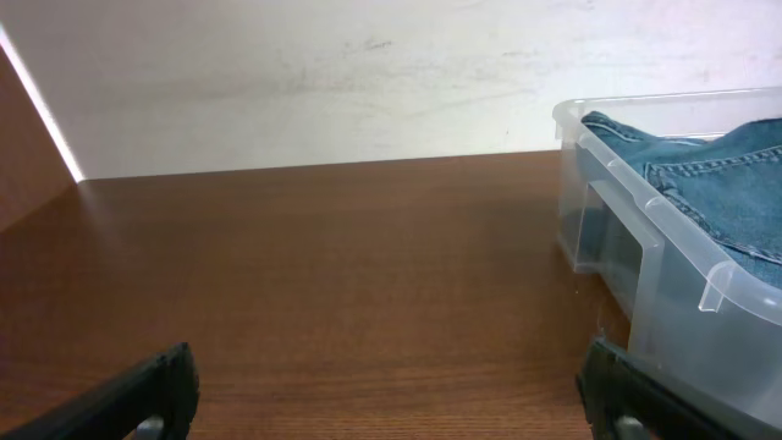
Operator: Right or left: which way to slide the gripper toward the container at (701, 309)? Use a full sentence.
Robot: The container at (701, 309) lies to the gripper's right.
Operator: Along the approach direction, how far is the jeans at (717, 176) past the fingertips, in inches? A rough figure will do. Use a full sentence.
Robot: To be level with the jeans at (717, 176), the gripper must still advance 8 in.
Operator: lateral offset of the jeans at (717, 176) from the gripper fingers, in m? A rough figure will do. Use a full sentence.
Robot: The TCP must translate sideways to align with the jeans at (717, 176), by 0.24 m right.
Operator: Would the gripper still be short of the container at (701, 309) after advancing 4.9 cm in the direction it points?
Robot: yes
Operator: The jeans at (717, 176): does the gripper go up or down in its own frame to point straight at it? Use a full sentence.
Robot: To aim directly at the jeans at (717, 176), the end effector must shift, in its own frame, down.
